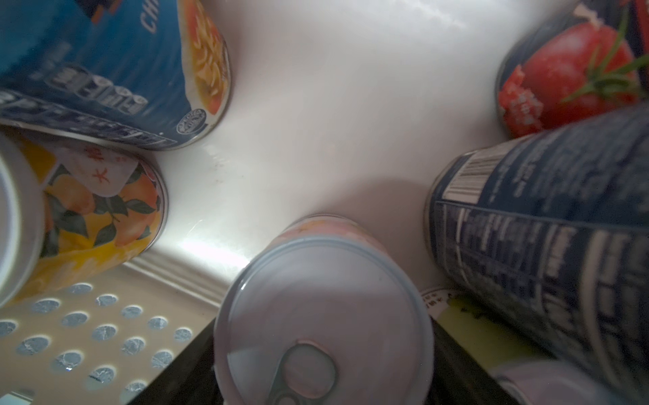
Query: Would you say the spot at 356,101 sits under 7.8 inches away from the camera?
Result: yes
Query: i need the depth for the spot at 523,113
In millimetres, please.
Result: The depth is 121 millimetres.
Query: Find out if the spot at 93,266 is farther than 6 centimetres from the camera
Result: yes
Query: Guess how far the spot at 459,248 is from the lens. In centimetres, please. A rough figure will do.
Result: Depth: 10 centimetres.
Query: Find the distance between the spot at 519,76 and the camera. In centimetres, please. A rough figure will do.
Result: It's about 12 centimetres away.
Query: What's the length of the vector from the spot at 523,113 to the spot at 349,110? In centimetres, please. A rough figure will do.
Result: Somewhere around 9 centimetres.
